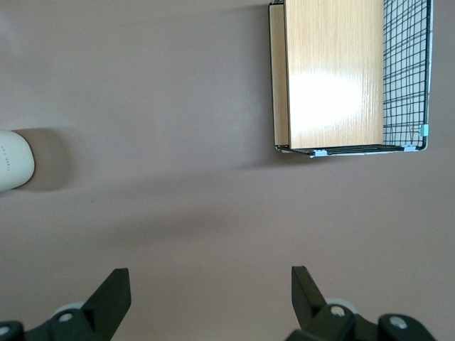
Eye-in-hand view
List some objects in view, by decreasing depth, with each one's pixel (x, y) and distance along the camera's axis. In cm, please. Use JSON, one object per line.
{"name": "light wooden box", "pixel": [349, 76], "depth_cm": 44.0}
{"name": "black wire basket", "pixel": [407, 23], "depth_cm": 39.3}

